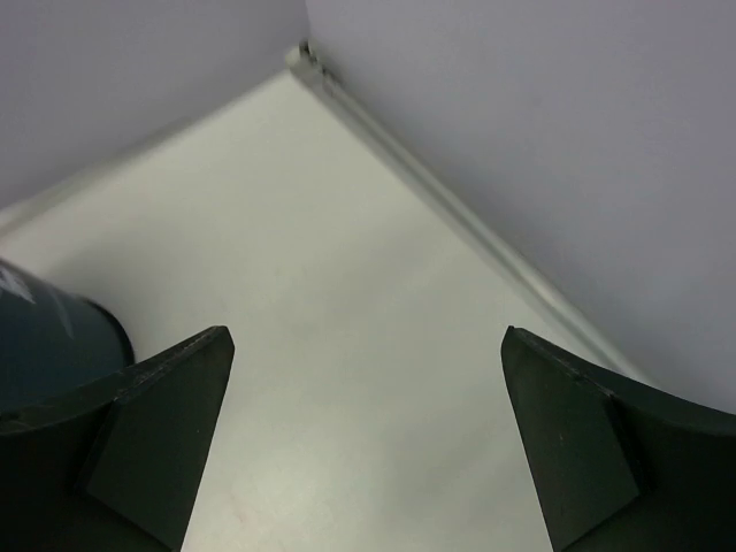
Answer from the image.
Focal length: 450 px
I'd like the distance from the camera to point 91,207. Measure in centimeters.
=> 54.5 cm.
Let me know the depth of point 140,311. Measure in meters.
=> 0.482 m.
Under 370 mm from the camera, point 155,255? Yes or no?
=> No.
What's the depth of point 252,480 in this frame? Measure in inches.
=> 16.0 in.
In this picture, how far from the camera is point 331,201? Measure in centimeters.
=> 52.3 cm.
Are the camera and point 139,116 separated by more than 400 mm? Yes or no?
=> Yes.
